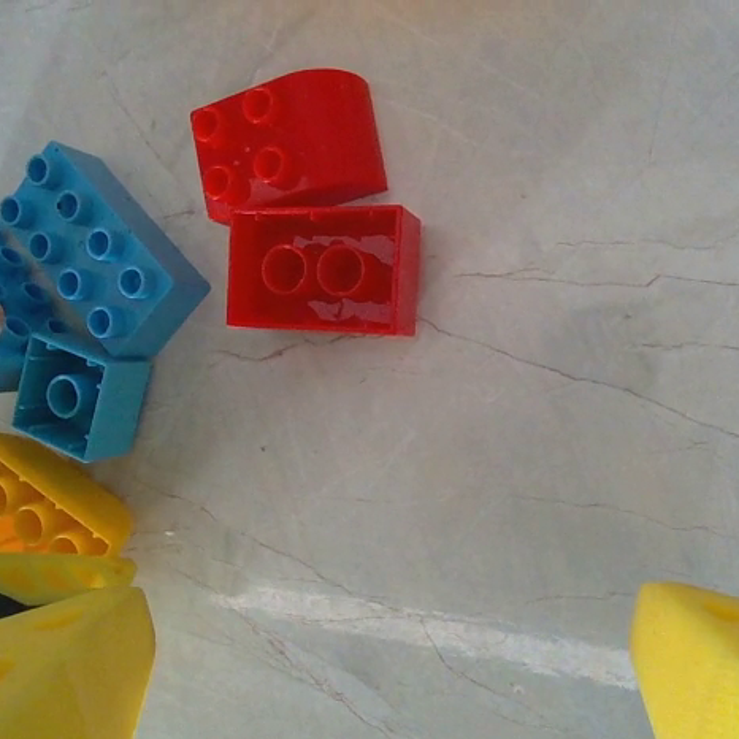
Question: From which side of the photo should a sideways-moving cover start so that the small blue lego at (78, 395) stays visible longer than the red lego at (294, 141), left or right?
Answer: Right.

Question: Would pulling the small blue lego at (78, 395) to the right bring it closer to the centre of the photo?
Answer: Yes.

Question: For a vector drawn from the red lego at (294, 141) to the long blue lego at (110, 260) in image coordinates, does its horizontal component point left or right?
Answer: Left.

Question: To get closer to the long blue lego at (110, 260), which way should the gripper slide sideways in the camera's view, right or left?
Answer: Left.

